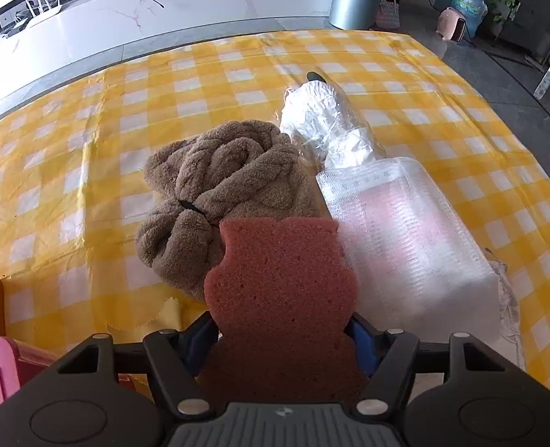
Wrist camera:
- Find a brown fluffy garment and give the pixel.
= (x=226, y=189)
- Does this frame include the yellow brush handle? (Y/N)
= N
- Is the surface at (x=62, y=99) nearer to the camera than the surface at (x=109, y=36), or the other way round?
= surface at (x=62, y=99)
- Distance of the reddish-brown bear-shaped sponge near (x=283, y=295) from the lens? (in centimeters)
= 13.5
